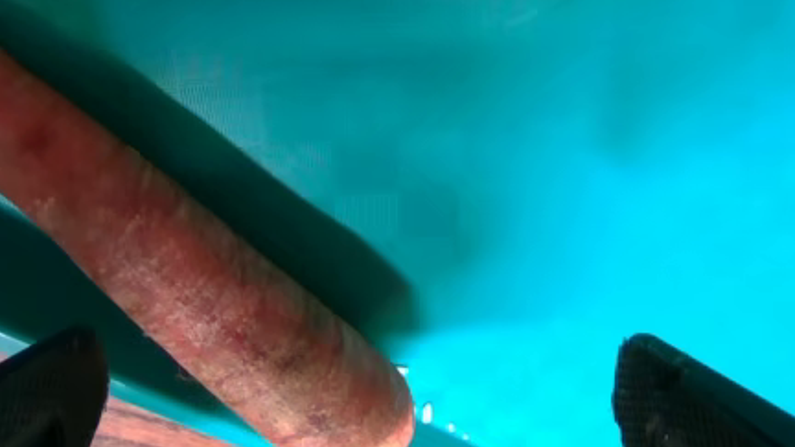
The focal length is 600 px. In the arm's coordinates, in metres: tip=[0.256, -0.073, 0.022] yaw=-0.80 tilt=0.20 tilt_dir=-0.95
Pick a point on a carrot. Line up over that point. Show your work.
Carrot: at (253, 335)
Where the gripper would land: (328, 240)
Error right in the picture ~ -0.016 m
Error up in the picture ~ -0.001 m
Picture right, in the arm's axes = (cos(yaw), sin(yaw)) = (cos(-0.80), sin(-0.80)) = (0.697, -0.717)
Picture up, in the arm's axes = (-sin(yaw), cos(yaw)) = (0.717, 0.697)
Move = error right * picture right + error up * picture up = -0.016 * (0.697, -0.717) + (-0.001) * (0.717, 0.697) = (-0.012, 0.011) m
New position = tip + move = (0.256, -0.073) + (-0.012, 0.011) = (0.244, -0.062) m
Distance to move = sqrt((-0.012)**2 + 0.011**2) = 0.016 m
Already lined up (within 0.02 m)? 0.016 < 0.02, so yes
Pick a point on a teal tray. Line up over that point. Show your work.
Teal tray: at (521, 52)
Where the gripper would land: (328, 240)
Error right in the picture ~ 0.036 m
Error up in the picture ~ 0.039 m
Picture right, in the arm's axes = (cos(yaw), sin(yaw)) = (cos(-0.80), sin(-0.80)) = (0.697, -0.717)
Picture up, in the arm's axes = (-sin(yaw), cos(yaw)) = (0.717, 0.697)
Move = error right * picture right + error up * picture up = 0.036 * (0.697, -0.717) + 0.039 * (0.717, 0.697) = (0.053, 0.001) m
New position = tip + move = (0.256, -0.073) + (0.053, 0.001) = (0.309, -0.072) m
Distance to move = sqrt(0.053**2 + 0.001**2) = 0.053 m
Already lined up (within 0.02 m)? 0.053 >= 0.02, so no
